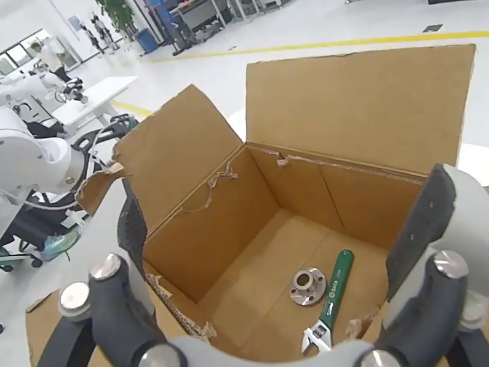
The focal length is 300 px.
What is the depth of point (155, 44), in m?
6.057
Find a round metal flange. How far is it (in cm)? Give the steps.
Pixel: (309, 284)
Opposite edges: (308, 268), (308, 305)
Size in the image = 305 − 268 = 37 px
Actual size ≈ 4.9 cm
Distance from the camera = focal length × actual size / size in the image = 300 × 4.9 / 37 = 39.7 cm
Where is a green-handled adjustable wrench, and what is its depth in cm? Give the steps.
Pixel: (320, 334)
Opposite edges: (316, 346), (339, 254)
Size in the image = √((339 − 316)² + (346 − 254)²) = 95 px
Actual size ≈ 12.5 cm
Distance from the camera = focal length × actual size / size in the image = 300 × 12.5 / 95 = 39.5 cm
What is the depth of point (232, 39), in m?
4.434
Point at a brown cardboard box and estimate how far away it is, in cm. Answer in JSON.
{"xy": [347, 138], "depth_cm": 33.2}
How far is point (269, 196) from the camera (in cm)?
53.5
